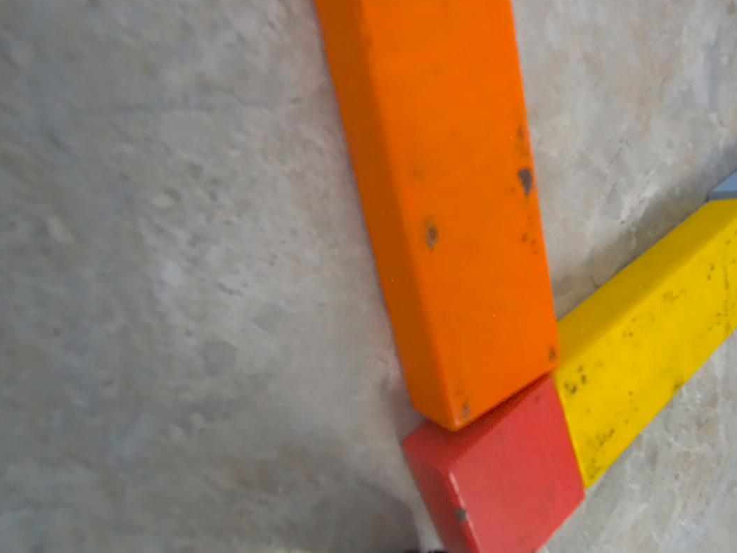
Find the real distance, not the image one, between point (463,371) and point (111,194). ~5.7cm
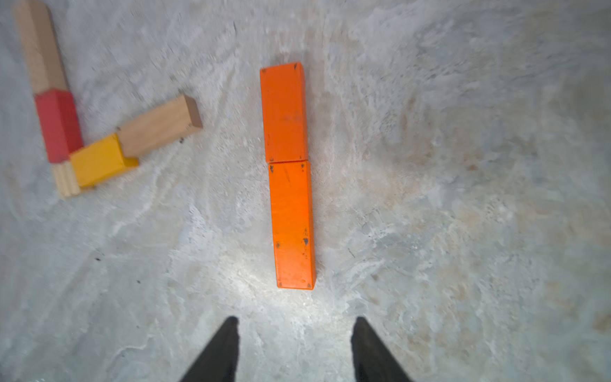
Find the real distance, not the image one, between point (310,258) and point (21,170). ~33.0cm
